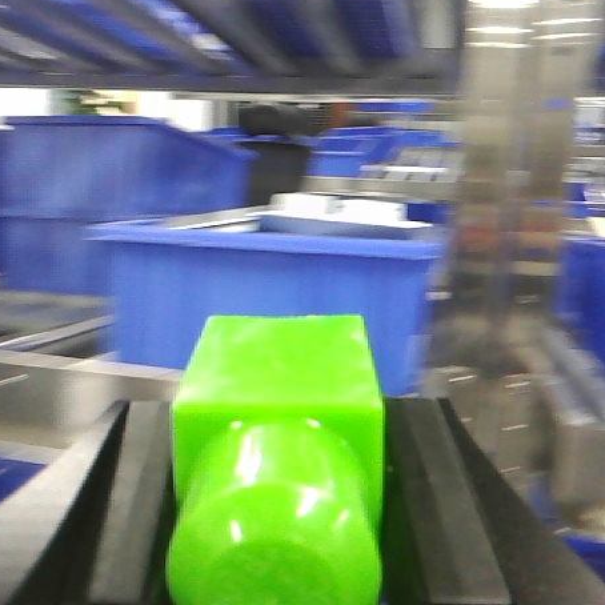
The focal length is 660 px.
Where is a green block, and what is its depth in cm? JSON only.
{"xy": [277, 407], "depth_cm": 9.5}
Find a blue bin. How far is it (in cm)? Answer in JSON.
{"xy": [259, 299], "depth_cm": 69.7}
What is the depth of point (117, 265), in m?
0.741
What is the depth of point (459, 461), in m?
0.098
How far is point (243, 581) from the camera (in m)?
0.083
